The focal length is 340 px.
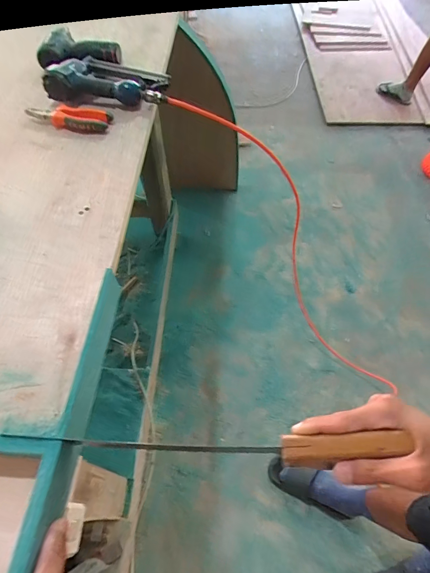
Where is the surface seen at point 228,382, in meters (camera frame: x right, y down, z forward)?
(0.048, 0.347, 1.226)

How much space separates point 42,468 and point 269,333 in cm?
107.3

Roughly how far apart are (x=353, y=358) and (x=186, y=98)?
124.2 centimetres

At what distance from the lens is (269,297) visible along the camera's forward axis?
4.598ft

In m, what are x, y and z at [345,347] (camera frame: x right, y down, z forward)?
(0.490, 0.230, 1.269)

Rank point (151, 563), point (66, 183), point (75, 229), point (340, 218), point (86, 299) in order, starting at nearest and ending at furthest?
1. point (86, 299)
2. point (75, 229)
3. point (66, 183)
4. point (151, 563)
5. point (340, 218)

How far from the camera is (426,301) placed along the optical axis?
1363mm

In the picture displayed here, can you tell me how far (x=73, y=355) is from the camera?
0.415 meters

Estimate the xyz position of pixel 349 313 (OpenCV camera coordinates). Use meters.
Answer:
(0.540, 0.108, 1.359)

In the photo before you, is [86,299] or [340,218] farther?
[340,218]

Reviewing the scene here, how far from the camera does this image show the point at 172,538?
3.120 feet

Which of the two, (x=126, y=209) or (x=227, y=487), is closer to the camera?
(x=126, y=209)

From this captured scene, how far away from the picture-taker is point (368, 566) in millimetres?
921

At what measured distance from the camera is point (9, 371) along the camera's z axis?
399mm

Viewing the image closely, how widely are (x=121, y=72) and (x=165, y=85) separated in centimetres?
9.8

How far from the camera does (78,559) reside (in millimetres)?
755

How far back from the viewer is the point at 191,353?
4.164 ft

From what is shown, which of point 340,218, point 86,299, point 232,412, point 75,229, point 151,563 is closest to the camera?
point 86,299

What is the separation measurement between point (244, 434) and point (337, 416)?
890 millimetres

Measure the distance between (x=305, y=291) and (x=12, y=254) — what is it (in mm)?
1157

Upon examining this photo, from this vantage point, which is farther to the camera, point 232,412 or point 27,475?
point 232,412

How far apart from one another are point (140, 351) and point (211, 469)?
45.5 cm

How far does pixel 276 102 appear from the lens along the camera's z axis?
2.134 metres
